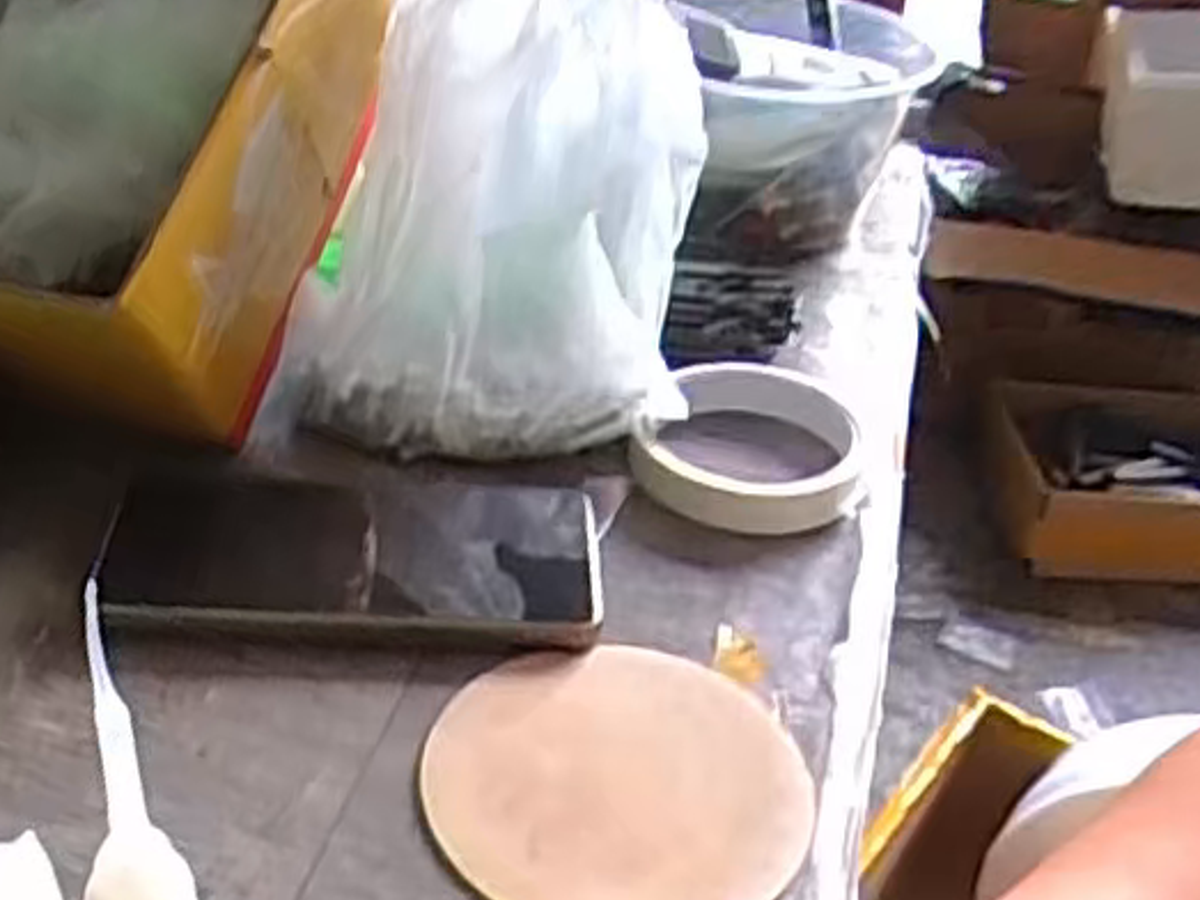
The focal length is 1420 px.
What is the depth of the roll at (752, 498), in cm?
53.9
